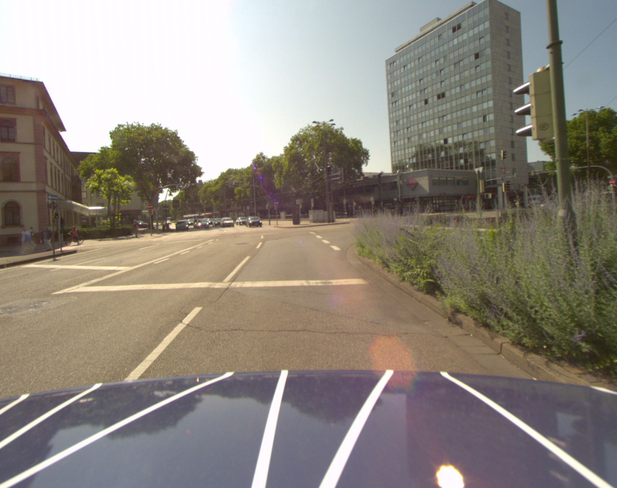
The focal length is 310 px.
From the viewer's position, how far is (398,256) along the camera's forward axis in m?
6.52

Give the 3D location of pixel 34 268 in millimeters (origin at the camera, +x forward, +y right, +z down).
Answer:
(12583, -11743, 1053)

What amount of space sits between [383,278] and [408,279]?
113 centimetres

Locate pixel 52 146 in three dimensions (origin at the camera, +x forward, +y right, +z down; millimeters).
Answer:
(33550, -30289, -11468)

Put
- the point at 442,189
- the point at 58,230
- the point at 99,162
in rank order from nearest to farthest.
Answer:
1. the point at 58,230
2. the point at 99,162
3. the point at 442,189

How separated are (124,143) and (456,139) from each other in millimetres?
69592

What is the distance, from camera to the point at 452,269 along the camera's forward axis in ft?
15.8

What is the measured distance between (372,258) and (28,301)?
28.3 ft

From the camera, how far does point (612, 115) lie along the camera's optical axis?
72.2m

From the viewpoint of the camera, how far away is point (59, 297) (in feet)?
21.9

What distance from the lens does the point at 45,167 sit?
30025 mm

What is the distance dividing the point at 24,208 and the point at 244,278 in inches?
1262

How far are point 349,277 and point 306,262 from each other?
8.60ft

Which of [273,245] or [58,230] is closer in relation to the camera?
[273,245]

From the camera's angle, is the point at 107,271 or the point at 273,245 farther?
the point at 273,245

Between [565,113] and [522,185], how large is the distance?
81.5m

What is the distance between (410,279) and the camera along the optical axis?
20.8 feet

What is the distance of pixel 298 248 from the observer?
14.6 metres

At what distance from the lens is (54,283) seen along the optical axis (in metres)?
8.68

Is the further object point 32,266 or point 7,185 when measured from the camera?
point 7,185

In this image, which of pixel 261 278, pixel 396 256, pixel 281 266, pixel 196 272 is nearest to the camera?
pixel 396 256

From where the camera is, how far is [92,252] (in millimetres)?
17717

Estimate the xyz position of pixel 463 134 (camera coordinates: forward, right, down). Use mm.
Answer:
(71221, 34780, -24871)
